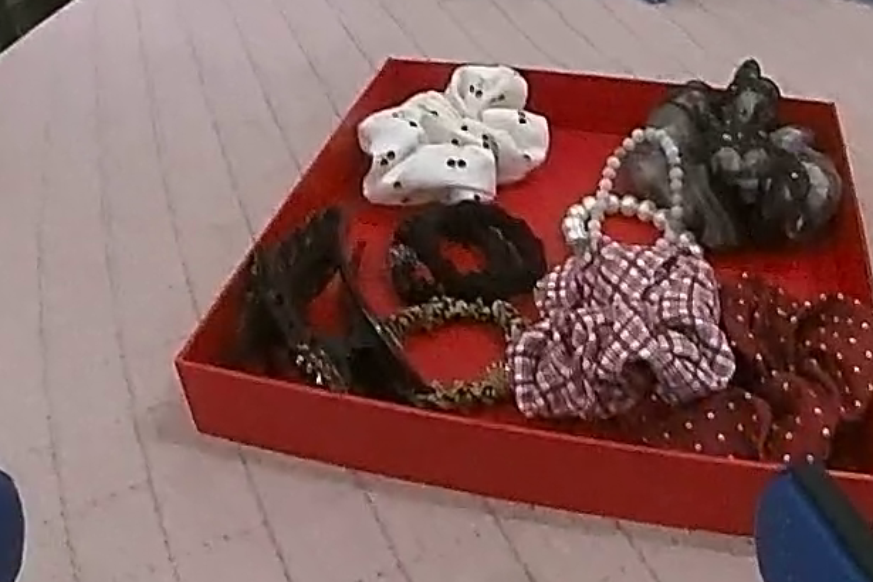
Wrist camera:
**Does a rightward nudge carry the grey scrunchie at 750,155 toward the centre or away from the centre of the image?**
Away from the centre.

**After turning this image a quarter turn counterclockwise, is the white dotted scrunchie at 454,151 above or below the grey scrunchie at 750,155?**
Below.

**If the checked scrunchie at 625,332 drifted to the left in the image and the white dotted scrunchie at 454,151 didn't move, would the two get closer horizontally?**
Yes.

